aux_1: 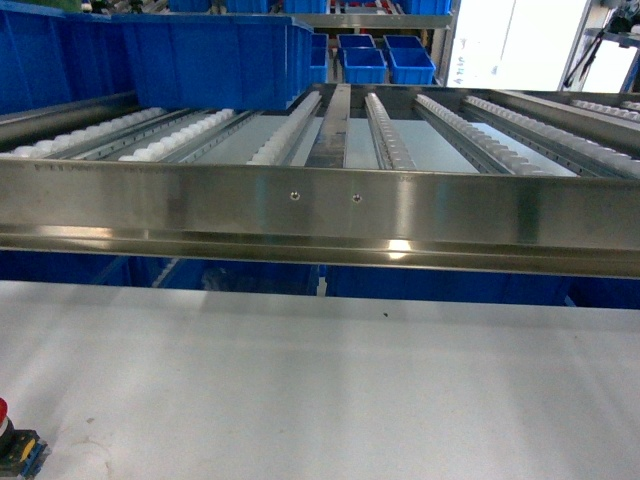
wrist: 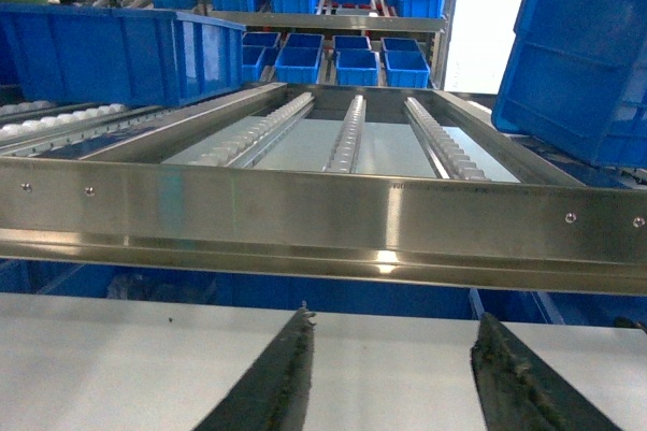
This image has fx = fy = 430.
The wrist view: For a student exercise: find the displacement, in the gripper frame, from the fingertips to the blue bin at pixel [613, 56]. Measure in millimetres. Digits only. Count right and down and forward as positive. (+235, -7, +365)
